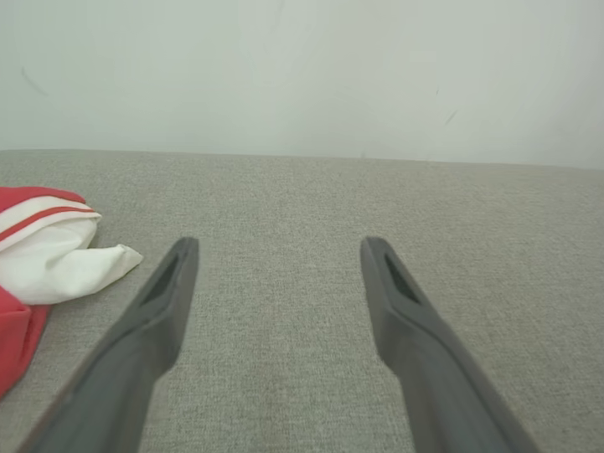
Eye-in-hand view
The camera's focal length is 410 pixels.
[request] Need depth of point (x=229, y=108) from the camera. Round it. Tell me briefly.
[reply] About 21 in from the camera.
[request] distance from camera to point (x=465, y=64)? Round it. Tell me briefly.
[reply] Estimated at 21 in.
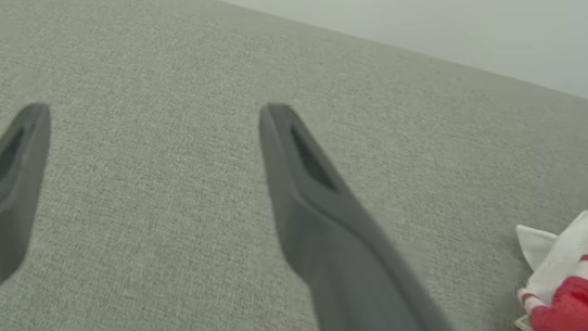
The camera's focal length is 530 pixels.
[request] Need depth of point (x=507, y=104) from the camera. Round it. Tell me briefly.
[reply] About 18 in from the camera.
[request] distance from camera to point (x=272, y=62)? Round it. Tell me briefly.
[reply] Estimated at 16 in.
